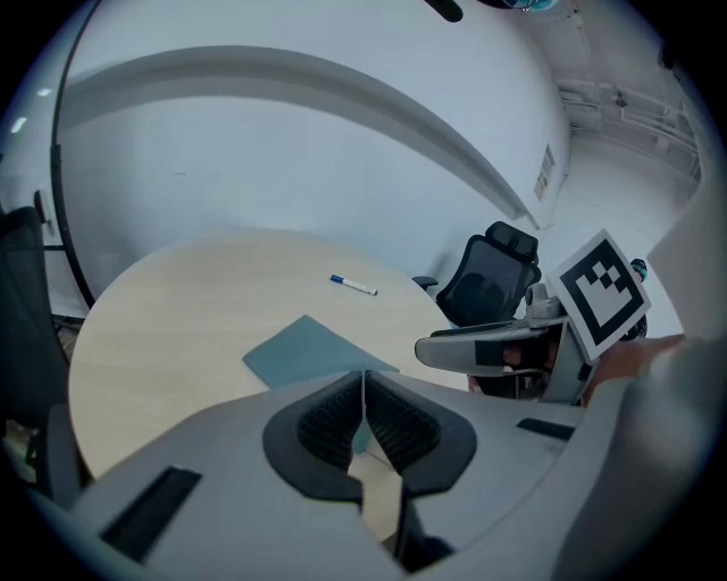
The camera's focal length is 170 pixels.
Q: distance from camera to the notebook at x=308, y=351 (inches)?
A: Approximately 11.5 inches.
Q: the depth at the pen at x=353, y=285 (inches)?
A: I'd estimate 20.3 inches.
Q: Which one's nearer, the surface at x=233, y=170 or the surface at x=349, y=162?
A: The surface at x=233, y=170 is closest.
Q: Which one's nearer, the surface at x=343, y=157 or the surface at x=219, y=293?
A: The surface at x=219, y=293 is closest.
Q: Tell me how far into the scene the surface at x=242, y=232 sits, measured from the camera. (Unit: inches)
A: It's roughly 25.4 inches from the lens.
